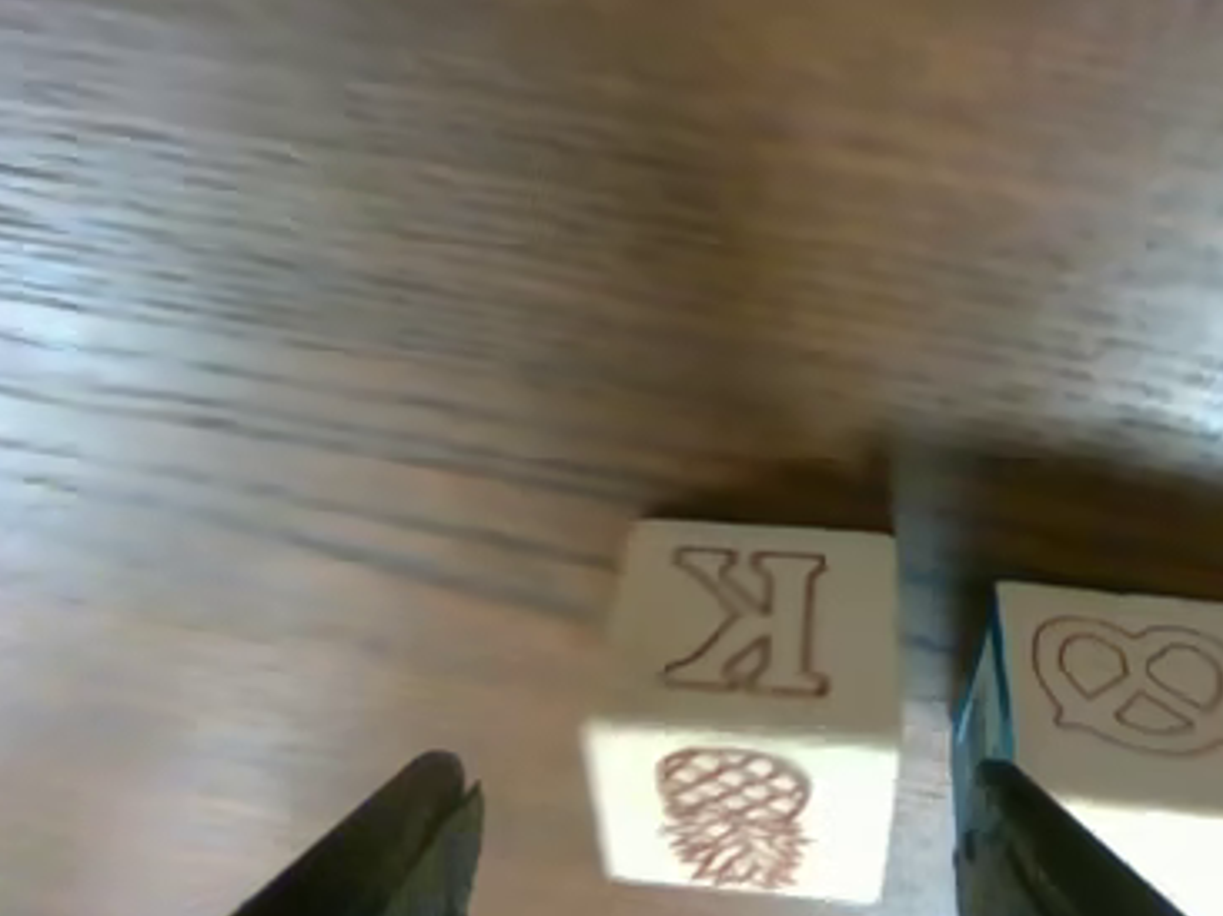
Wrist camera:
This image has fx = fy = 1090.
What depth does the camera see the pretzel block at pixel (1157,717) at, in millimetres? around 111 mm
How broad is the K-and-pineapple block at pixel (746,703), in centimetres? around 2.8 cm
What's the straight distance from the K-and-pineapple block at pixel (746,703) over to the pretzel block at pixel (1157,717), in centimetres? around 4.2 cm
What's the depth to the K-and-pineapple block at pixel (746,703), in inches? around 4.2 in
